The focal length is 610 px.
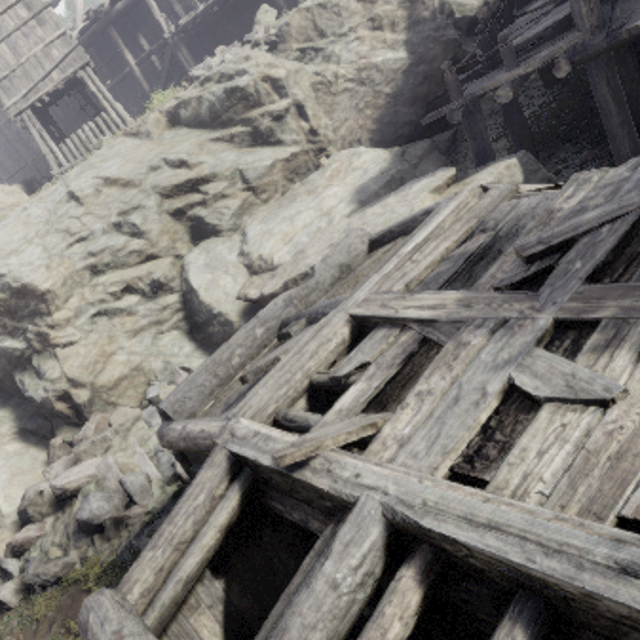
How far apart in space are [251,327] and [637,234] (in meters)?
4.87

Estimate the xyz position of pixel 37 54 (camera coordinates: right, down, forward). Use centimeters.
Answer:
(-1062, -998, 2162)

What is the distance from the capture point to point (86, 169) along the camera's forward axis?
17196mm

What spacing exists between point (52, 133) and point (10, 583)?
20156 mm

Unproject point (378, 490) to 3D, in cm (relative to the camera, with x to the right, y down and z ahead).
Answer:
(39, 124, 450)

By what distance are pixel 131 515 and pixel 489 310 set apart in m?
8.55

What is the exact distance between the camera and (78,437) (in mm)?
14168

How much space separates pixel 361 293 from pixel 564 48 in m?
7.38

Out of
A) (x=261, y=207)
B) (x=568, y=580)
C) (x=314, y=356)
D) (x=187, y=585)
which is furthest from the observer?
(x=261, y=207)

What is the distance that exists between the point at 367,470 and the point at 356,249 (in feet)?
18.7

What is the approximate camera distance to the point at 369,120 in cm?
2011

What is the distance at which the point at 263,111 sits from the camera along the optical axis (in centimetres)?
1793

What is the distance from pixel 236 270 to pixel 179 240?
88.3 inches

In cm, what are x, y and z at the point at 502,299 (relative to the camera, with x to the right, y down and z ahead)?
(157, -18, 585)

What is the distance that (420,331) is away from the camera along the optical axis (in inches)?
245

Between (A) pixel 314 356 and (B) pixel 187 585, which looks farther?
(A) pixel 314 356

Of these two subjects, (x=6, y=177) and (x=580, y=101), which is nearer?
(x=580, y=101)

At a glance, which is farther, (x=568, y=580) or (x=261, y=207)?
(x=261, y=207)

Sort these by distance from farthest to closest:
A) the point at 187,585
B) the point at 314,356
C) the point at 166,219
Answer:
1. the point at 166,219
2. the point at 314,356
3. the point at 187,585

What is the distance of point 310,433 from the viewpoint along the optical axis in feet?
17.9

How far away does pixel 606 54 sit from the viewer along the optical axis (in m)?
12.0

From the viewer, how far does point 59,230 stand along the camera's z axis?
52.7 feet

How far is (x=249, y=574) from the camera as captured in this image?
6.32 metres
